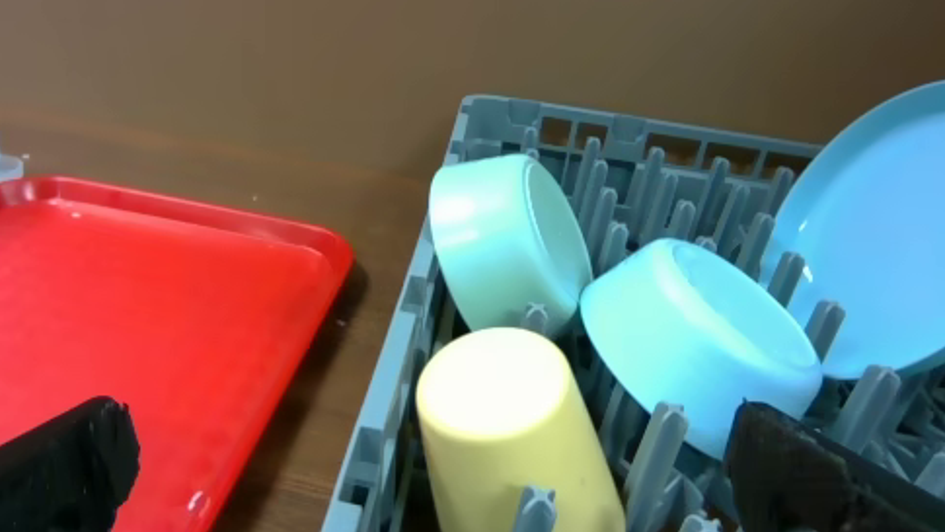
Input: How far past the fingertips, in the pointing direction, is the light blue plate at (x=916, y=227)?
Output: 0.250 metres.
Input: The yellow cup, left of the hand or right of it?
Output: Right.
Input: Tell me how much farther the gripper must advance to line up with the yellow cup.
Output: 0.086 metres.
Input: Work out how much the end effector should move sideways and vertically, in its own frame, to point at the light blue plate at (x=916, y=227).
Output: 0.278 metres to the right, 0.092 metres down.
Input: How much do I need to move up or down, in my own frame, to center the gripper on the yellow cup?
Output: 0.089 metres down.
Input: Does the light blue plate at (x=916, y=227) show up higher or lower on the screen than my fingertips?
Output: Higher.
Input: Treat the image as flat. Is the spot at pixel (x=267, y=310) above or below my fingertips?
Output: Above.
